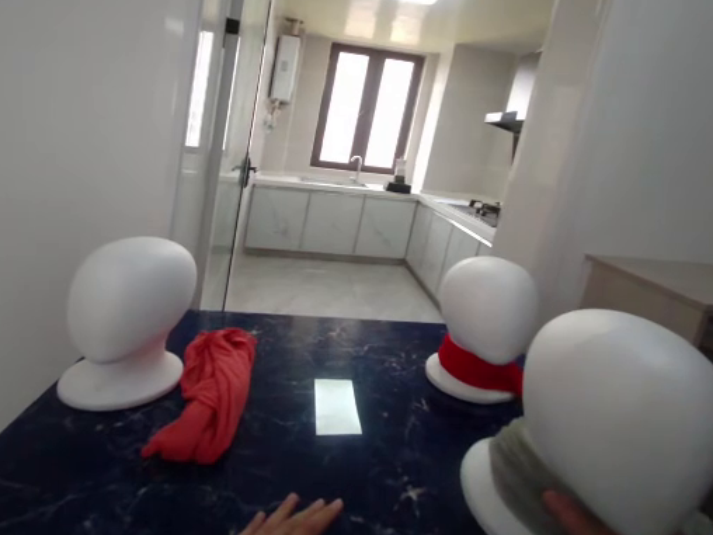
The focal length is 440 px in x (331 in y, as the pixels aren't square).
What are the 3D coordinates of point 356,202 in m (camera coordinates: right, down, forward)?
(0.004, -0.783, 3.996)

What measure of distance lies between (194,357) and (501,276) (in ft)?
1.78

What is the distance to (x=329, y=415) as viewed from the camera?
345.9 cm

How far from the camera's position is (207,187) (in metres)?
1.20

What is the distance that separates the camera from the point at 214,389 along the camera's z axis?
69.6cm

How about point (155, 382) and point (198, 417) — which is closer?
point (198, 417)

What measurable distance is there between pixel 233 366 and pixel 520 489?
44.8 centimetres

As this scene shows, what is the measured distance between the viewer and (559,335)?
46.9 centimetres

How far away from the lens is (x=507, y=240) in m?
1.22

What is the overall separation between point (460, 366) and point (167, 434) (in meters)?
0.45

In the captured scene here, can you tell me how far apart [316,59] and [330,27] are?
362 millimetres

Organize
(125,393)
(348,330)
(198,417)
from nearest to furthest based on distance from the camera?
(198,417), (125,393), (348,330)

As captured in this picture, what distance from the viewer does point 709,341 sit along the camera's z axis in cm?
109.7

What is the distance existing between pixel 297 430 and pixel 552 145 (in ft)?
3.00

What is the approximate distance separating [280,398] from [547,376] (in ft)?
1.46

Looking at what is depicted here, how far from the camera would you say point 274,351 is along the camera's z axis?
0.89 meters

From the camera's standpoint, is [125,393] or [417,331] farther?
[417,331]

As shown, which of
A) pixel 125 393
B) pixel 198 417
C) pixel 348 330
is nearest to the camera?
pixel 198 417

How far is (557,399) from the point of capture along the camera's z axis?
448mm

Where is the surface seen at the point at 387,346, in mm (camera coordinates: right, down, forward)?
(64, 204, 972)

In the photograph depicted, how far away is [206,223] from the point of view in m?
1.23

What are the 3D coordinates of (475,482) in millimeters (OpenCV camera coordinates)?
(124, 284, 531)
